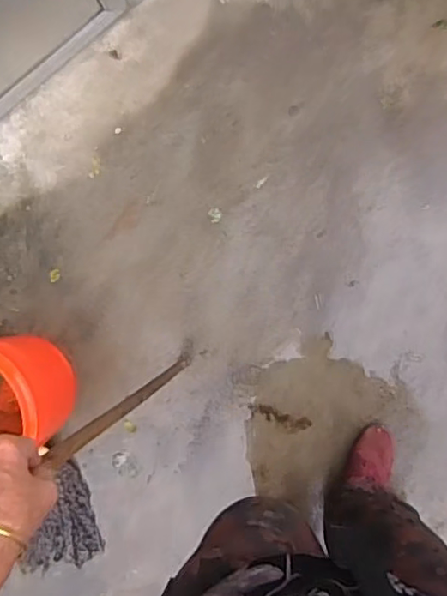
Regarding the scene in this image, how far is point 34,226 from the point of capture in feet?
4.360

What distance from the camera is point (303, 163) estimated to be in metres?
1.274

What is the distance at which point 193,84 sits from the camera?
50.48 inches

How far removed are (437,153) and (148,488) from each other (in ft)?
3.199

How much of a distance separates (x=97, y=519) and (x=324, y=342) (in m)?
0.631

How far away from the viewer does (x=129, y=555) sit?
1.326 metres

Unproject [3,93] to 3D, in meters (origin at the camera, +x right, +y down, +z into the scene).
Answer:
(-0.482, -0.454, 1.261)

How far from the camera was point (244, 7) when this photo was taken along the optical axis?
127.0cm

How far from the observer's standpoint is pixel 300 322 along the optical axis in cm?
129.4

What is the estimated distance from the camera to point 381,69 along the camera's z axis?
125.3cm

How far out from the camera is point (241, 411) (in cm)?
130.3

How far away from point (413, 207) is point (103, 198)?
0.693 m

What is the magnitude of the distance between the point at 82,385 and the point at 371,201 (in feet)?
2.484

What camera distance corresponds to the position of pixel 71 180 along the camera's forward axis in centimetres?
131.1

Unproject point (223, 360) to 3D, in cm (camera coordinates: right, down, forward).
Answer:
(0.3, 13.4, 131.2)

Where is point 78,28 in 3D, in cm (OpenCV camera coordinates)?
(-31.2, -58.6, 122.3)

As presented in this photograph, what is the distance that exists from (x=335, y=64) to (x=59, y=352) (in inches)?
34.98

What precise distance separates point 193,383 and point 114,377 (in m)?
0.175
